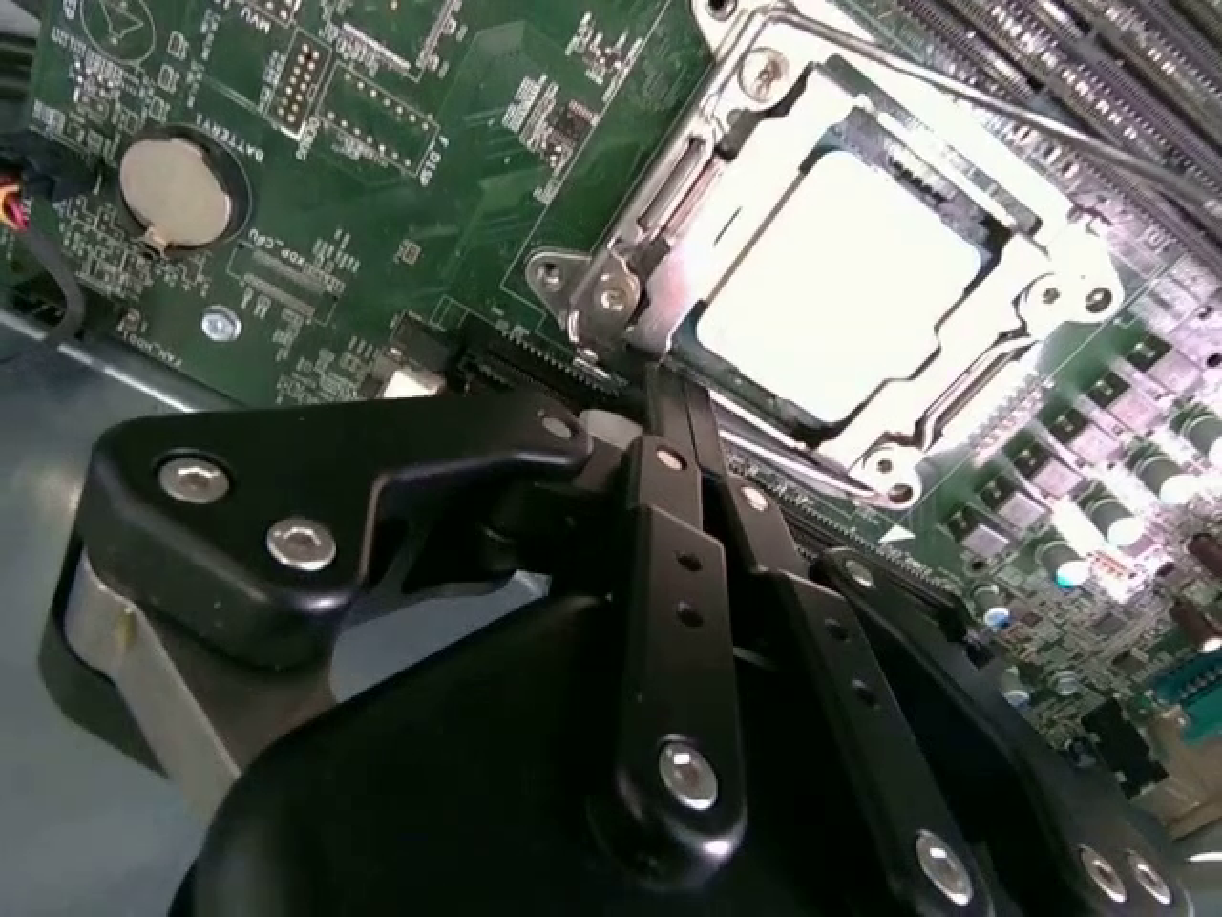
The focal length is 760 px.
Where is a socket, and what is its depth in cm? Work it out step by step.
Pixel: (862, 268)
Edge pixels: (741, 406), (951, 103)
Apparent span = √((951 - 741)² + (406 - 103)²) = 369 px
Real span ≈ 6.7 cm
Depth = focal length · real span / apparent span = 760 · 6.7 / 369 = 13.8 cm
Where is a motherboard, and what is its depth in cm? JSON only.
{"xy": [344, 193], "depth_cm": 14.3}
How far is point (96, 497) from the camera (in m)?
0.069
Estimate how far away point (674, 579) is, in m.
0.087
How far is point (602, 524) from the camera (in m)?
0.107
